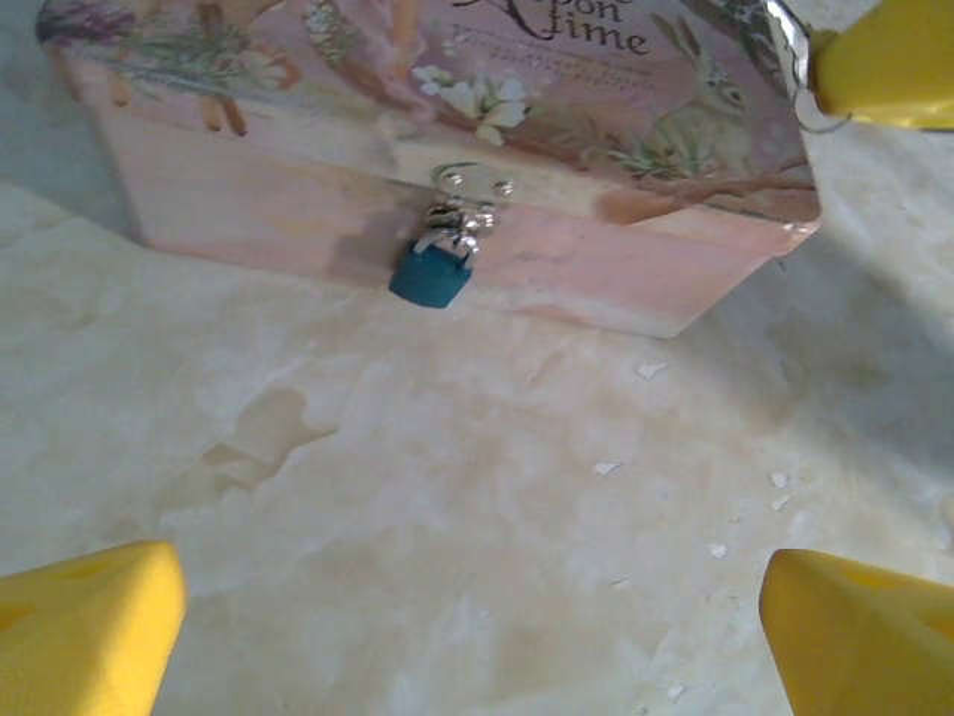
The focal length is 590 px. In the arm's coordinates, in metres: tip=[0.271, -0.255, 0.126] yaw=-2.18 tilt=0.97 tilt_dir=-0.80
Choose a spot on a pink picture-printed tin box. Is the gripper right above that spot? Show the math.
Pink picture-printed tin box: pixel (283, 134)
Spot straight below the gripper: (376, 625)
Offset right in the picture ≈ -0.047 m
Offset up in the picture ≈ 0.118 m
Picture right, in the arm's axes = (cos(yaw), sin(yaw)) = (cos(-2.18), sin(-2.18)) = (-0.572, -0.820)
Picture up, in the arm's axes = (-sin(yaw), cos(yaw)) = (0.820, -0.572)
Move = offset right · picture right + offset up · picture up = -0.047 · (-0.572, -0.820) + 0.118 · (0.820, -0.572) = (0.124, -0.029) m
New position = tip + move = (0.271, -0.255) + (0.124, -0.029) = (0.395, -0.284) m
Length of the move = √(0.124² + (-0.029)²) = 0.127 m
Lined up (within 0.02 m)? 0.127 ≥ 0.02, so no
